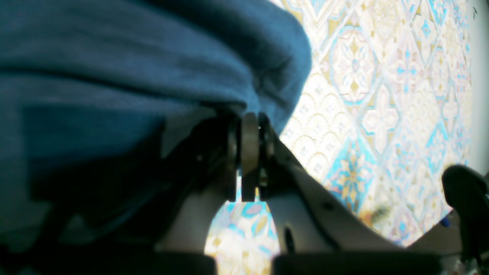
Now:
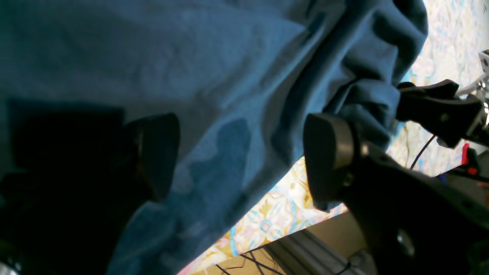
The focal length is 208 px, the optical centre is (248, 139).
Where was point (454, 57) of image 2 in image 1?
[428, 97]
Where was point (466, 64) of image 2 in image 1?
[448, 99]
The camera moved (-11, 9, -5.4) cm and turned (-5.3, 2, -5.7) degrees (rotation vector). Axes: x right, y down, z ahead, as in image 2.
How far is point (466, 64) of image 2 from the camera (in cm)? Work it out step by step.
In image 1: (448, 99)
Lens distortion: too large to triangulate
Depth ≈ 44.9 cm
